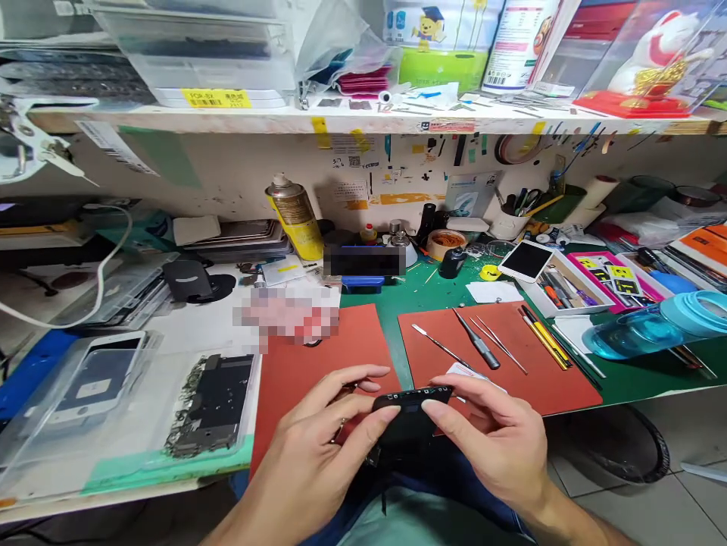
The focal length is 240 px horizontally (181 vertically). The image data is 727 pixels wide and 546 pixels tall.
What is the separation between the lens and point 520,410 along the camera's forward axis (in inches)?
6.92

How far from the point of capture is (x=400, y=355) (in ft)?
1.225

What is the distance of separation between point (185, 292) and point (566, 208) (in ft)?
2.674

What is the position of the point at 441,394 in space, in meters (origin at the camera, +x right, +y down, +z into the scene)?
(0.069, 0.142, 0.204)

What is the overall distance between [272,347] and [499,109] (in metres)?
0.509

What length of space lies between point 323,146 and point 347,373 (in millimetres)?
270

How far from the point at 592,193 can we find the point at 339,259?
0.620m

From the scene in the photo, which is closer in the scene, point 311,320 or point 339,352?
point 339,352

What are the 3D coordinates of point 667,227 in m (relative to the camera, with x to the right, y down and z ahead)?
(0.666, -0.133, 0.441)

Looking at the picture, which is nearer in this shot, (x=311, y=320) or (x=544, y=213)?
(x=311, y=320)

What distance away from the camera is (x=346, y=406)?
19.2 cm

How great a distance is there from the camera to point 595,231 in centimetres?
53.9

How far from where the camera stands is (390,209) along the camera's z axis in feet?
1.834

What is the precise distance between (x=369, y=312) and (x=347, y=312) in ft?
0.135

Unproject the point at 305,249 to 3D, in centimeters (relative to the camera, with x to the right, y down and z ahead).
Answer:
(-11.6, -6.5, 52.4)

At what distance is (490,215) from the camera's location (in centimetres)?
57.6

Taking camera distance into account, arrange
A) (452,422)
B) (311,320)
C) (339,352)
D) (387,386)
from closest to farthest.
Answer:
(452,422)
(387,386)
(339,352)
(311,320)

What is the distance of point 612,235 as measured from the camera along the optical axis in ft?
1.734

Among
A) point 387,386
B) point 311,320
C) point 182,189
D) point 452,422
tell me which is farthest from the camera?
point 182,189

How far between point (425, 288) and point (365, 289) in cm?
12.0

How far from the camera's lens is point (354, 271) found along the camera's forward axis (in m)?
0.632

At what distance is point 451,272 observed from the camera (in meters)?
0.476

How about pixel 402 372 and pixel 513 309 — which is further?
pixel 513 309
